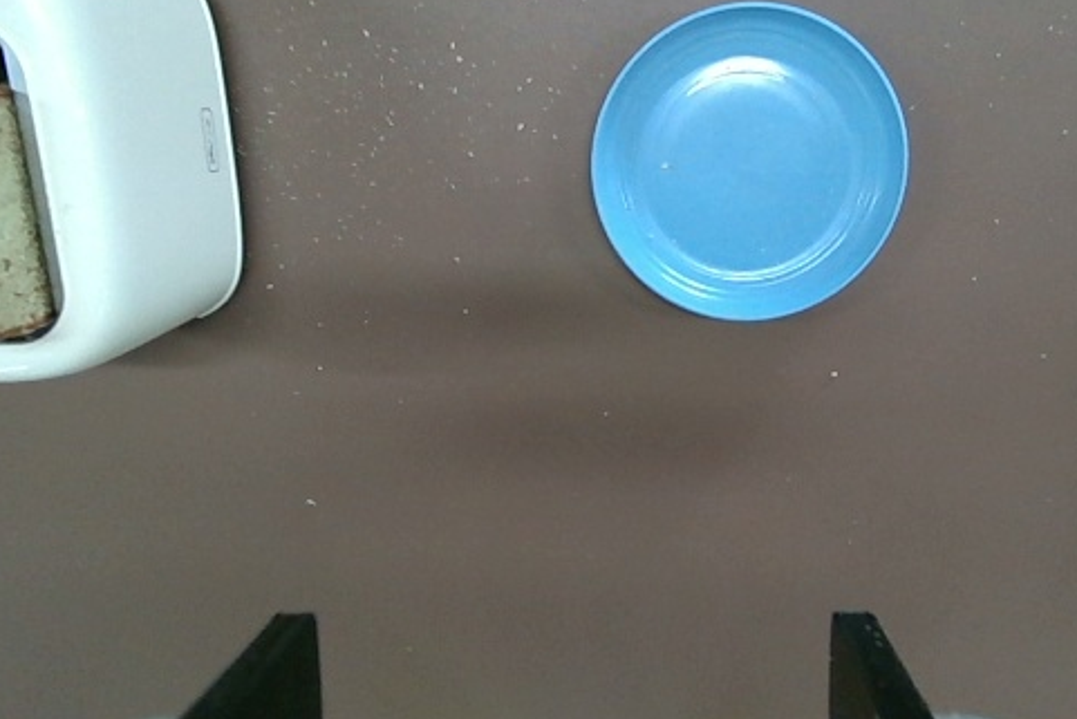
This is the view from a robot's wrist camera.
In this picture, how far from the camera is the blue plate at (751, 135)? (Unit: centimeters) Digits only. 55.2
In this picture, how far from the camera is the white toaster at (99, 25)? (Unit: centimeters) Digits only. 41.0
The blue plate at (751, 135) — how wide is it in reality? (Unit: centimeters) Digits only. 19.8
